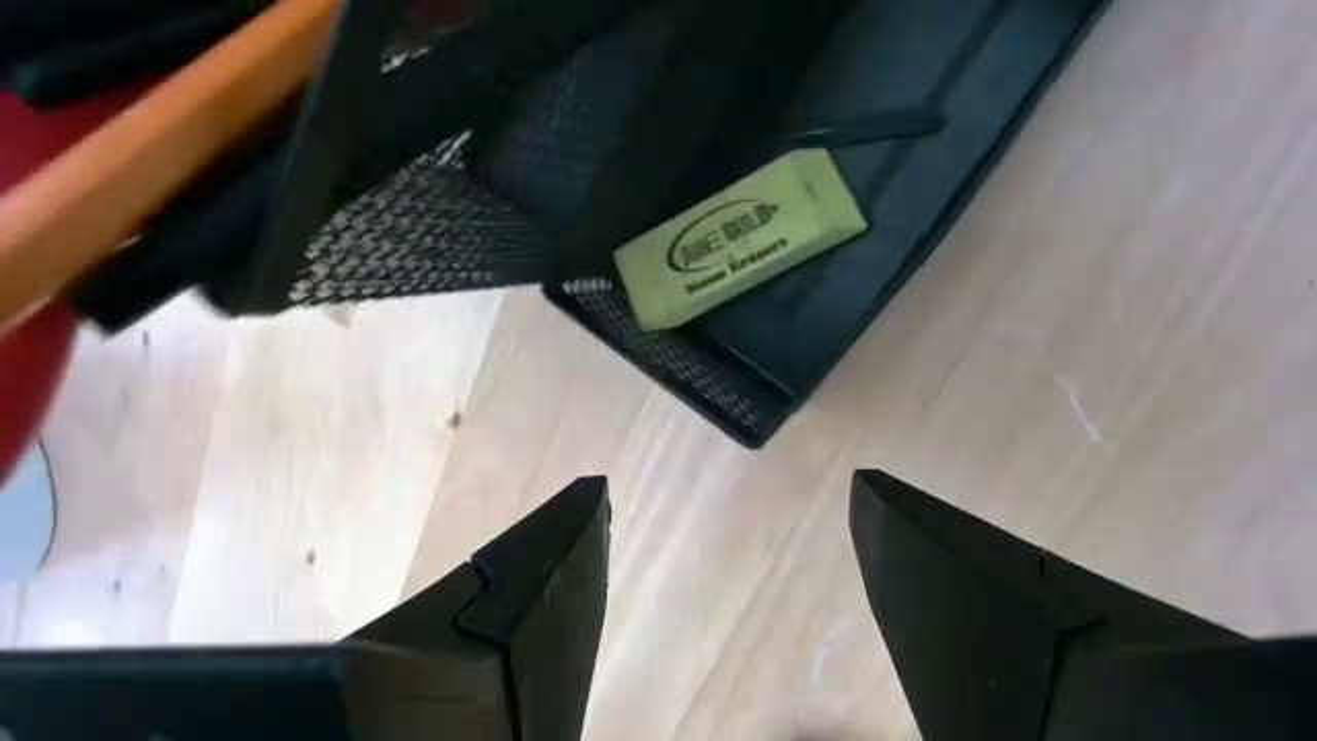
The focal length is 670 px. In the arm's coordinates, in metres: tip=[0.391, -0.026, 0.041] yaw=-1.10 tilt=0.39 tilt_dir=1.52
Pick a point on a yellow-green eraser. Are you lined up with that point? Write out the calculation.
Yellow-green eraser: at (741, 237)
Spot straight below the gripper: (777, 428)
Error right in the picture ≈ -0.006 m
Error up in the picture ≈ 0.043 m
Picture right, in the arm's axes = (cos(yaw), sin(yaw)) = (cos(-1.10), sin(-1.10)) = (0.454, -0.891)
Picture up, in the arm's axes = (-sin(yaw), cos(yaw)) = (0.891, 0.454)
Move = error right × picture right + error up × picture up = -0.006 × (0.454, -0.891) + 0.043 × (0.891, 0.454) = (0.036, 0.025) m
New position = tip + move = (0.391, -0.026) + (0.036, 0.025) = (0.427, -0.001) m
Distance to move = √(0.036² + 0.025²) = 0.044 m
Lined up (within 0.02 m)? 0.044 ≥ 0.02, so no
